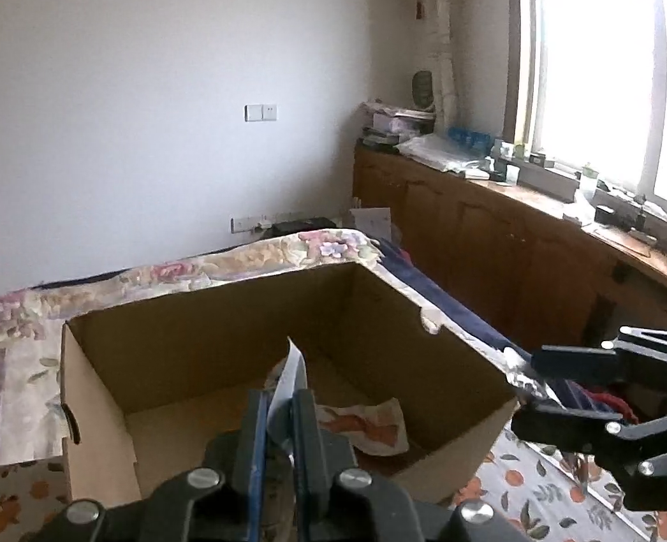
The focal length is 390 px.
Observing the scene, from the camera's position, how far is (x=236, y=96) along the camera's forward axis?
1.779 meters

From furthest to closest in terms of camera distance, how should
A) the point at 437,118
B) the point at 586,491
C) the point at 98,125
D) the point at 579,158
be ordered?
1. the point at 437,118
2. the point at 579,158
3. the point at 98,125
4. the point at 586,491

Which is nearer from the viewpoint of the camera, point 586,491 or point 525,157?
point 586,491

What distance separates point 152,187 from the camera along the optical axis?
1745 millimetres

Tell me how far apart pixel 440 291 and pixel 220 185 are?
1.275 meters

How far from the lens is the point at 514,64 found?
162.2 cm

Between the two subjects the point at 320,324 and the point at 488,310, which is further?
the point at 488,310

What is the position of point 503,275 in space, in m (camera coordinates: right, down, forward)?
(0.722, 0.007, 1.551)

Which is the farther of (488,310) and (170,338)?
(488,310)

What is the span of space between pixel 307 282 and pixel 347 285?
0.174 feet

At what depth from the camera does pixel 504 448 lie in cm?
35.8

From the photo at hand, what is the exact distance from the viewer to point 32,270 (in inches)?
60.51

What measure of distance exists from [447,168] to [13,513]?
184.4 cm

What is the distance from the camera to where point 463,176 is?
1.645 meters

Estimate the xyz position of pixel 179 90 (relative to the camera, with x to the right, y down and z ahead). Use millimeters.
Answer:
(-699, -873, 1619)

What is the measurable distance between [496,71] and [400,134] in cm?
65.3

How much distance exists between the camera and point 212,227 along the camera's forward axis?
6.578 feet

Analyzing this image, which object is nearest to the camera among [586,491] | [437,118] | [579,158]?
[586,491]

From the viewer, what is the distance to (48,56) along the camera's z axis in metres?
1.193

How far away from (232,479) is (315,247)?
4.228ft

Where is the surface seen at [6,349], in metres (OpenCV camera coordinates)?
(-0.792, 0.178, 0.696)

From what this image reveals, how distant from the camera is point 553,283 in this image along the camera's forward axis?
1341mm

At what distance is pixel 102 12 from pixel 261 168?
1.174m
